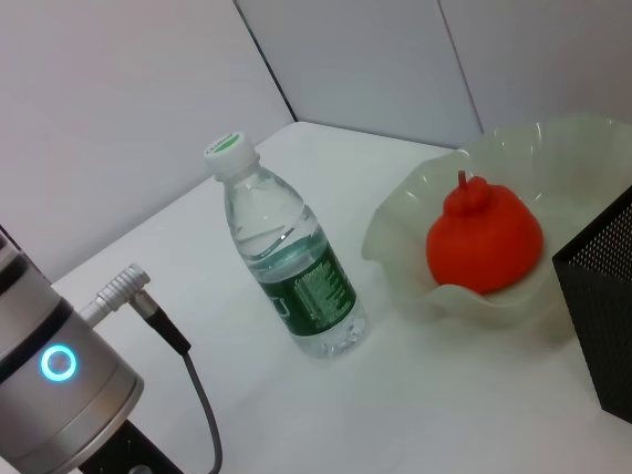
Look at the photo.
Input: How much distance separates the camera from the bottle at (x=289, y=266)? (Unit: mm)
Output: 453 mm.
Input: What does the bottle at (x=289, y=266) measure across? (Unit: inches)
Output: Just about 2.2 in.
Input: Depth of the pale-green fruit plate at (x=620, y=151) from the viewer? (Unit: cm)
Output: Close to 47.8 cm.
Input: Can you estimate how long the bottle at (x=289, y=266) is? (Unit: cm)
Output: Estimated 17.6 cm.
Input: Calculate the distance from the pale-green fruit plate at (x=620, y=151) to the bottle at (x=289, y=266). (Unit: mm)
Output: Around 247 mm.
